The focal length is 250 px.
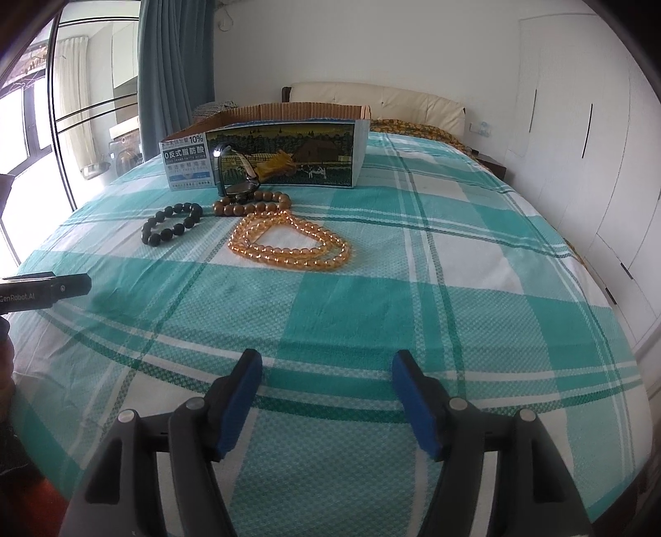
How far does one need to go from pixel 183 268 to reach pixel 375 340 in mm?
154

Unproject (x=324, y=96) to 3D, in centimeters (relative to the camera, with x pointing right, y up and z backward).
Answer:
(-0.9, 172.8, -184.6)

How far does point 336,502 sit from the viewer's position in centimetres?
7.4

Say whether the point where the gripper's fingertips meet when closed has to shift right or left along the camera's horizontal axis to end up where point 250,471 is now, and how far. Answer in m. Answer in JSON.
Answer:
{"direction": "left", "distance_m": 0.033}

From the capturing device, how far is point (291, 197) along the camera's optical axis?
27.2cm

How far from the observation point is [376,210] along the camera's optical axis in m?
0.25

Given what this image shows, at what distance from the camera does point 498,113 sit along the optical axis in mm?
1728

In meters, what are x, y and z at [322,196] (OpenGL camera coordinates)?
(-0.003, 0.100, -0.272)

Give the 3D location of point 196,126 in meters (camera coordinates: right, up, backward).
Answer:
(-0.232, 0.287, -0.345)

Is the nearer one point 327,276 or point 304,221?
point 327,276

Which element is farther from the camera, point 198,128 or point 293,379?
point 198,128

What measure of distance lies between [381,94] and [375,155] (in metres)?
2.04

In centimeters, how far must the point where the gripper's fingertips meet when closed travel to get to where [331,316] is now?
2.6

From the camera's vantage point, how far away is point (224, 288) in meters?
0.16

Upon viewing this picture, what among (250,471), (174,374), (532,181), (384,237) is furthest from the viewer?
(532,181)

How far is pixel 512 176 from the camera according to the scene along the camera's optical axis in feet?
6.47

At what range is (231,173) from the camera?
293 millimetres

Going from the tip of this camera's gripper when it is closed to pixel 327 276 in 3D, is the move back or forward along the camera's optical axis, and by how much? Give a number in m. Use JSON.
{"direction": "forward", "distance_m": 0.045}

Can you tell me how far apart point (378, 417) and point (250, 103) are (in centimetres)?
287.7

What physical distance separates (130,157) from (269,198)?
2.49m

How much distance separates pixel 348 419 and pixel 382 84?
8.695ft

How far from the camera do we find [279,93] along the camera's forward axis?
1.96 meters

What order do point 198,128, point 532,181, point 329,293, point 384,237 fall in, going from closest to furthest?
point 329,293 → point 384,237 → point 198,128 → point 532,181

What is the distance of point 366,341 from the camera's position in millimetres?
135

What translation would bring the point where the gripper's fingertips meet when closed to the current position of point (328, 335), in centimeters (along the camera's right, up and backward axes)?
(0.0, 0.9, -0.9)

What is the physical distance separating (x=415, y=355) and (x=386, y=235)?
0.390 ft

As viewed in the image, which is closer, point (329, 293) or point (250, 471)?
point (250, 471)
